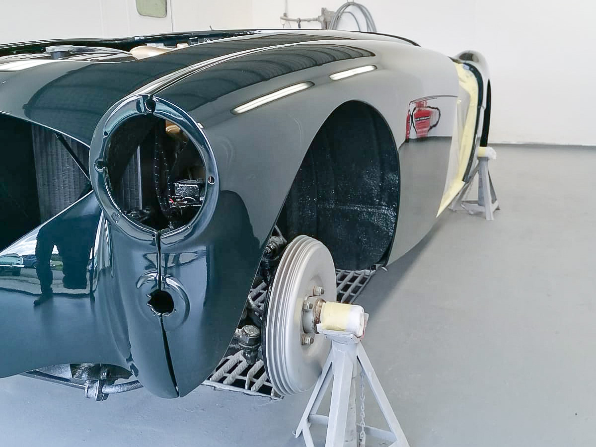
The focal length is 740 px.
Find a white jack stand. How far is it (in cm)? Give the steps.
Position in the image: (483, 187)
Opposite edges: (474, 213), (487, 146)
Apparent span = √((487 - 474)² + (213 - 146)²) = 68 px
Physical span ≈ 36.0 cm
Depth = focal length × physical span / apparent span = 740 × 36.0 / 68 = 391.8 cm
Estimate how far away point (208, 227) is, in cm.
144.7
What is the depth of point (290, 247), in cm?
178.2
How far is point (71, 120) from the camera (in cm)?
154.6
